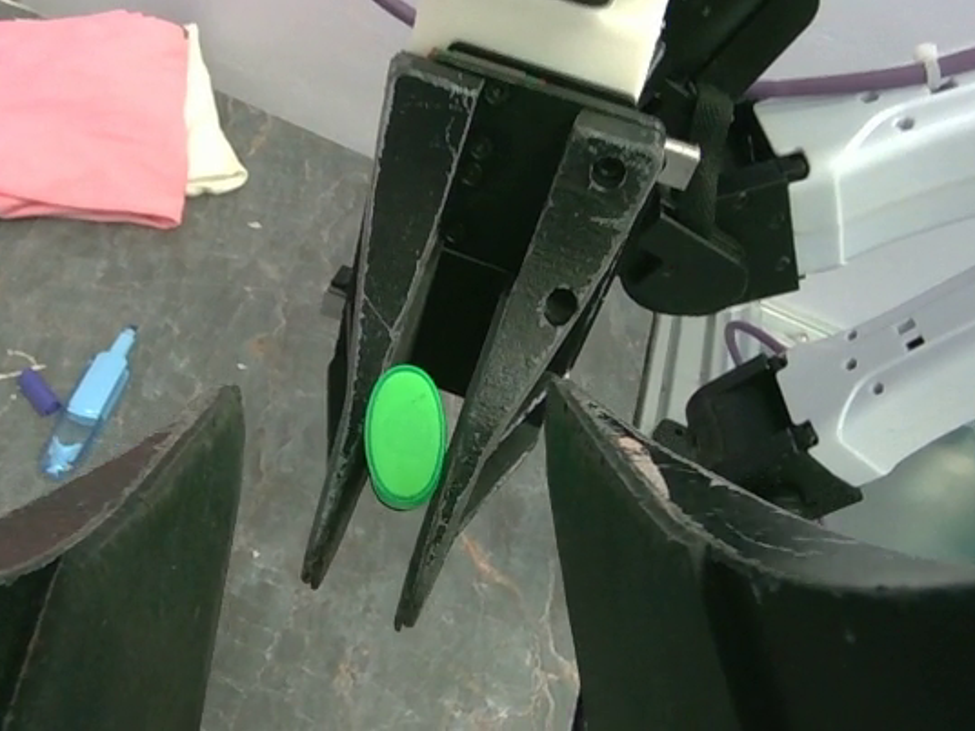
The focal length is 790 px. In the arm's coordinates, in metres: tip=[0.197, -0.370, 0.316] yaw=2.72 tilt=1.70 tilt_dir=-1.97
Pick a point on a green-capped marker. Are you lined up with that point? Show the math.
Green-capped marker: at (404, 424)
Spot straight below the gripper: (391, 403)
Gap right in the image ≈ 0.003 m
Gap up in the image ≈ -0.003 m
Image right, in the arm's axes = (cos(yaw), sin(yaw)) = (cos(2.72), sin(2.72)) = (-0.912, 0.409)
Image up, in the arm's axes = (-sin(yaw), cos(yaw)) = (-0.409, -0.912)
Move = gap right * image right + gap up * image up = 0.003 * (-0.912, 0.409) + (-0.003) * (-0.409, -0.912) = (-0.002, 0.004) m
Goal = tip + move = (0.197, -0.370) + (-0.002, 0.004) = (0.195, -0.366) m
Length of the move = sqrt((-0.002)^2 + 0.004^2) = 0.004 m
Lined up (within 0.02 m)? 0.004 < 0.02, so yes
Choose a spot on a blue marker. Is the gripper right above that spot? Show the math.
Blue marker: at (99, 390)
Spot straight below the gripper: (391, 403)
Gap right in the image ≈ -0.120 m
Gap up in the image ≈ 0.214 m
Image right, in the arm's axes = (cos(yaw), sin(yaw)) = (cos(2.72), sin(2.72)) = (-0.912, 0.409)
Image up, in the arm's axes = (-sin(yaw), cos(yaw)) = (-0.409, -0.912)
Move = gap right * image right + gap up * image up = -0.120 * (-0.912, 0.409) + 0.214 * (-0.409, -0.912) = (0.022, -0.244) m
Goal = tip + move = (0.197, -0.370) + (0.022, -0.244) = (0.219, -0.614) m
Length of the move = sqrt(0.022^2 + (-0.244)^2) = 0.245 m
Lined up (within 0.02 m)? 0.245 >= 0.02, so no
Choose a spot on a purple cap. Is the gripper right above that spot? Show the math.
Purple cap: at (35, 388)
Spot straight below the gripper: (391, 403)
Gap right in the image ≈ -0.156 m
Gap up in the image ≈ 0.212 m
Image right, in the arm's axes = (cos(yaw), sin(yaw)) = (cos(2.72), sin(2.72)) = (-0.912, 0.409)
Image up, in the arm's axes = (-sin(yaw), cos(yaw)) = (-0.409, -0.912)
Move = gap right * image right + gap up * image up = -0.156 * (-0.912, 0.409) + 0.212 * (-0.409, -0.912) = (0.056, -0.257) m
Goal = tip + move = (0.197, -0.370) + (0.056, -0.257) = (0.253, -0.627) m
Length of the move = sqrt(0.056^2 + (-0.257)^2) = 0.263 m
Lined up (within 0.02 m)? 0.263 >= 0.02, so no
